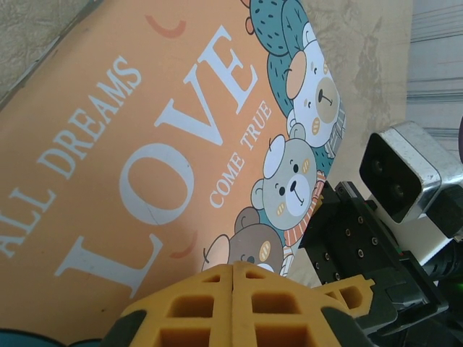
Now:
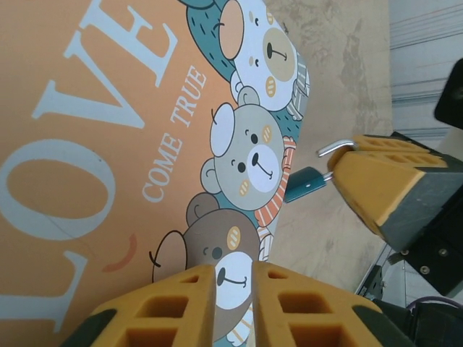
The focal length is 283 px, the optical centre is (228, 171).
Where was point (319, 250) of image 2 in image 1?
hidden
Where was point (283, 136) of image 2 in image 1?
moved
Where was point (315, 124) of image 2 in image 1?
hidden
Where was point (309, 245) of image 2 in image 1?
hidden
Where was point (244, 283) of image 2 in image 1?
hidden
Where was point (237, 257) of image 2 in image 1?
hidden
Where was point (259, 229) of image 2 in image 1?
moved
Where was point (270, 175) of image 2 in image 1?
moved
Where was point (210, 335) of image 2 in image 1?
on the gripper
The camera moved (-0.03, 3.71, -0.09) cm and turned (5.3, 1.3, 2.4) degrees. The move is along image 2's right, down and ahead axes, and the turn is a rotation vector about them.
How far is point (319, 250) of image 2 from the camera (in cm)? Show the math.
Same point in image 1: hidden, so can't triangulate
Depth by eye ≈ 33.2 cm
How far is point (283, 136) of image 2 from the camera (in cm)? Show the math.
Same point in image 1: it moved, so can't triangulate
Depth by eye ≈ 13.1 cm
